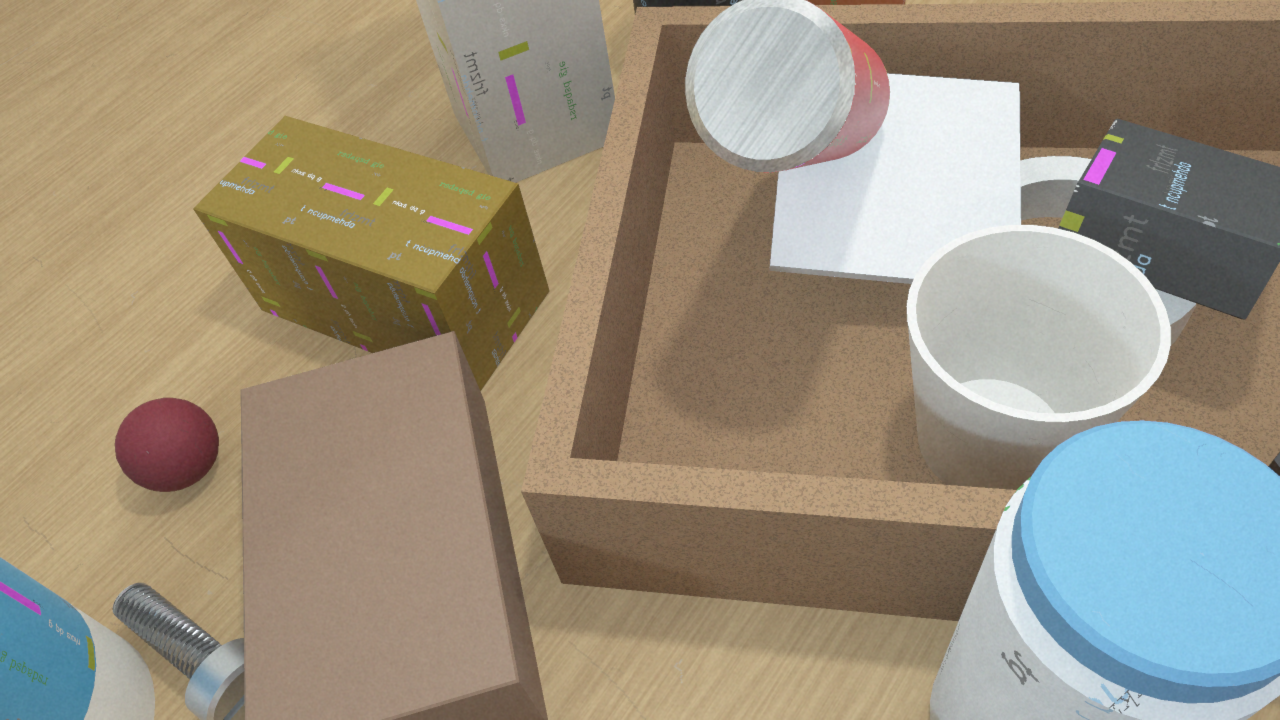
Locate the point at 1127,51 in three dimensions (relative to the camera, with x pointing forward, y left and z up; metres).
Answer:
(0.433, -0.215, 0.136)

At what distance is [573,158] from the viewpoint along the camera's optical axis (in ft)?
1.701

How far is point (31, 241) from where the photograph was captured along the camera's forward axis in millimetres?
530

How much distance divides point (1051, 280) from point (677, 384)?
155mm

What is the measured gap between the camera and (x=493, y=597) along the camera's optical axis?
1.057ft

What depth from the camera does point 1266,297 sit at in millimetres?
416

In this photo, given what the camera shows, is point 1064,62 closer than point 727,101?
No

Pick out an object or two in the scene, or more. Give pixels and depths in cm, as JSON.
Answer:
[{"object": "ball", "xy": [166, 444], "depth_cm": 39.7}, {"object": "box", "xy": [1182, 215], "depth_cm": 34.4}]

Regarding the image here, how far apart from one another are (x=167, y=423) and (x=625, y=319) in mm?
191

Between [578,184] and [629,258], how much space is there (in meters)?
0.115

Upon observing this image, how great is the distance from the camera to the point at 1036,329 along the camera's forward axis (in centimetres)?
37.8

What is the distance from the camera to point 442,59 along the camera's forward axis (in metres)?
0.493

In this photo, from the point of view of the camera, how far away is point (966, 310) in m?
0.375

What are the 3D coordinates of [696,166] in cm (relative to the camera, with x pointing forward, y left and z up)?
(50.2, -2.9, 9.9)

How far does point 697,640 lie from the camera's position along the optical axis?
360 millimetres

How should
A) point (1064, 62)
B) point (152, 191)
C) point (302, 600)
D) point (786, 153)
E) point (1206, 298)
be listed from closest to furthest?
1. point (786, 153)
2. point (302, 600)
3. point (1206, 298)
4. point (1064, 62)
5. point (152, 191)

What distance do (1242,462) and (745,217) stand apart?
0.286 metres

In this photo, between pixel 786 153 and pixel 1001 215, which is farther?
pixel 1001 215
